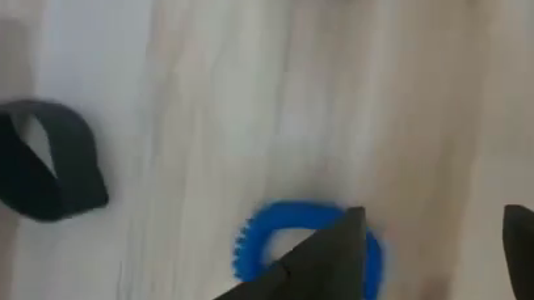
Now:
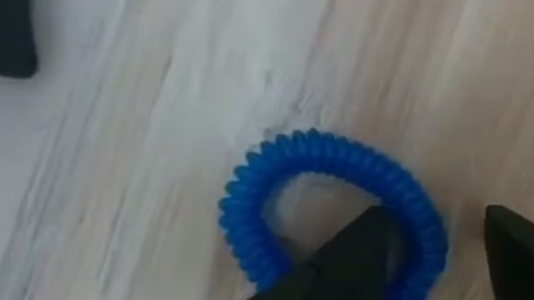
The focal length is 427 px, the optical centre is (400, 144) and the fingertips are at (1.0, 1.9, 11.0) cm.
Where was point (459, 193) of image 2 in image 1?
[387, 226]
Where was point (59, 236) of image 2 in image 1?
out of view
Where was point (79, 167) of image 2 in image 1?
[146, 254]
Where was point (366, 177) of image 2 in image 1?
[321, 223]
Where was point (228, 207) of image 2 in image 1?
[239, 263]
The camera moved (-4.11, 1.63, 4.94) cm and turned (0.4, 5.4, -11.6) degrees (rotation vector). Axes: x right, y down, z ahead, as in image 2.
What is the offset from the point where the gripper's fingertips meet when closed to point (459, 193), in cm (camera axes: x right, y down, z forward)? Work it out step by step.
Match in image 1: (387, 226)
Lens distortion: small
Corrected for the turn = (387, 226) rotated by (-0.4, -5.4, 11.6) degrees = (330, 221)
Shift in x = 330 − 459 = -129 px
Pixels from centre = 330 − 400 = -70 px
Depth = (focal length × move right − pixels from centre × move ahead) ÷ shift = (427 × (-4.11) − (-70) × 4.94) ÷ (-129) = (-1754.97 − (-345.8)) ÷ (-129) = -1409.17 ÷ (-129) = 10.9 cm
Right of the camera = (x − centre x) × depth ÷ focal length = (459 − 400) × 10.9 ÷ 427 = 1.5 cm
Down from the camera = (y − centre y) × depth ÷ focal length = (193 − 144) × 10.9 ÷ 427 = 1.3 cm
From the fingertips = (right, down, depth) − fingertips = (1.5, 1.3, 10.9) − (1.0, 1.9, 11.0) = (0.5, -0.6, -0.1) cm
Between the fingers? yes
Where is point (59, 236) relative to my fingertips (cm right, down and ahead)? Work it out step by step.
Match in image 1: out of view, so can't triangulate
Depth ≈ 10.4 cm
Right of the camera = (x − centre x) × depth ÷ focal length = (59 − 400) × 10.4 ÷ 427 = -8.3 cm
Down from the camera = (y − centre y) × depth ÷ focal length = (236 − 144) × 10.4 ÷ 427 = 2.2 cm
From the fingertips = (right, down, depth) − fingertips = (-8.3, 2.2, 10.4) − (1.0, 1.9, 11.0) = (-9.3, 0.3, -0.6) cm
Between the fingers? no
